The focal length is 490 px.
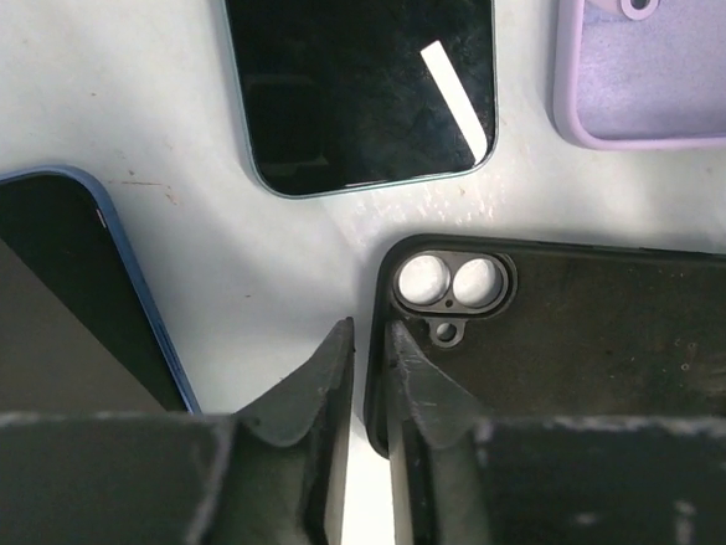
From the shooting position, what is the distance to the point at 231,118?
0.131 meters

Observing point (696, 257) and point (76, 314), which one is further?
point (696, 257)

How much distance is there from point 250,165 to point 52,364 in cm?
7.5

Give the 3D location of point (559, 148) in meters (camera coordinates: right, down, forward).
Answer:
(0.062, -0.040, 0.152)

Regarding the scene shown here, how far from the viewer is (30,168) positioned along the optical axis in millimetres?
124

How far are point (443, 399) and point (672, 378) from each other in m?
0.139

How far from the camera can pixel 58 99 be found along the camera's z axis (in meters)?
0.122

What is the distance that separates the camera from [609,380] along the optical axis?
0.569 ft

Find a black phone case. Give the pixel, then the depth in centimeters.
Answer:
(592, 351), 16.8 centimeters

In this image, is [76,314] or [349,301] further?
[349,301]

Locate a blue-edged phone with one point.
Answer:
(46,302)

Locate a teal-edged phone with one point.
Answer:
[363, 70]

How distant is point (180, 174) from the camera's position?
132 millimetres

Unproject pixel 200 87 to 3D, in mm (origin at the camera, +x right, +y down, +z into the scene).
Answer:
(-43, -49, 128)

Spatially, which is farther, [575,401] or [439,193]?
[575,401]

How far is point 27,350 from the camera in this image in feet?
0.422

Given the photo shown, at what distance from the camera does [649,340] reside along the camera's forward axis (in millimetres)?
172

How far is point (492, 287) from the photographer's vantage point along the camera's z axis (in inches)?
6.29

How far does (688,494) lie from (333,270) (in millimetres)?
122

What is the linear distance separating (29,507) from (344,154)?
114 mm
